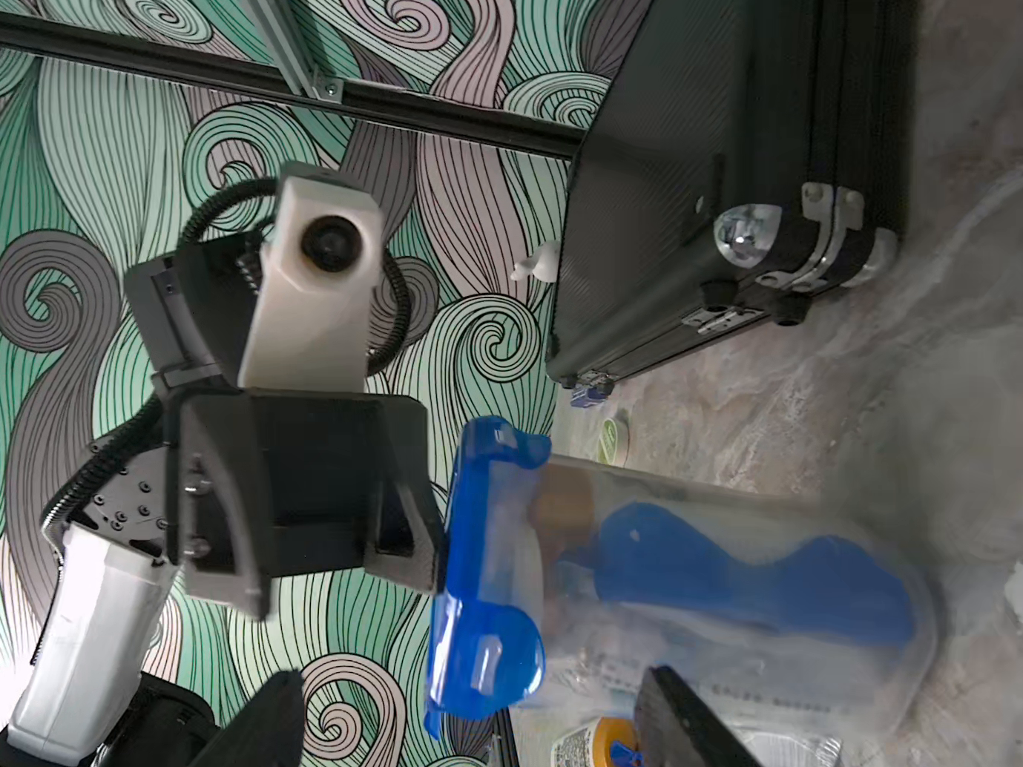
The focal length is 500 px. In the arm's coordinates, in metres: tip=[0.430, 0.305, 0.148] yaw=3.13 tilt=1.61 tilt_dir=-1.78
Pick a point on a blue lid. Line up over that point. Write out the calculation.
Blue lid: at (483, 652)
Where the gripper would land: (632, 730)
Gap right in the image ≈ -0.013 m
Gap up in the image ≈ 0.029 m
Image right, in the arm's axes = (cos(yaw), sin(yaw)) = (cos(3.13), sin(3.13)) = (-1.000, 0.012)
Image up, in the arm's axes = (-sin(yaw), cos(yaw)) = (-0.012, -1.000)
Move = gap right · image right + gap up · image up = -0.013 · (-1.000, 0.012) + 0.029 · (-0.012, -1.000) = (0.013, -0.029) m
Target = tip + move = (0.430, 0.305) + (0.013, -0.029) = (0.443, 0.276) m
Length of the move = √(0.013² + (-0.029)²) = 0.032 m
Already lined up (within 0.02 m)? 0.032 ≥ 0.02, so no
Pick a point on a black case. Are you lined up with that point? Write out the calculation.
Black case: at (755, 102)
Where the gripper would land: (632, 730)
Gap right in the image ≈ 0.150 m
Gap up in the image ≈ 0.131 m
Image right, in the arm's axes = (cos(yaw), sin(yaw)) = (cos(3.13), sin(3.13)) = (-1.000, 0.012)
Image up, in the arm's axes = (-sin(yaw), cos(yaw)) = (-0.012, -1.000)
Move = gap right · image right + gap up · image up = 0.150 · (-1.000, 0.012) + 0.131 · (-0.012, -1.000) = (-0.152, -0.129) m
Target = tip + move = (0.430, 0.305) + (-0.152, -0.129) = (0.278, 0.176) m
Length of the move = √((-0.152)² + (-0.129)²) = 0.199 m
Lined up (within 0.02 m)? 0.199 ≥ 0.02, so no
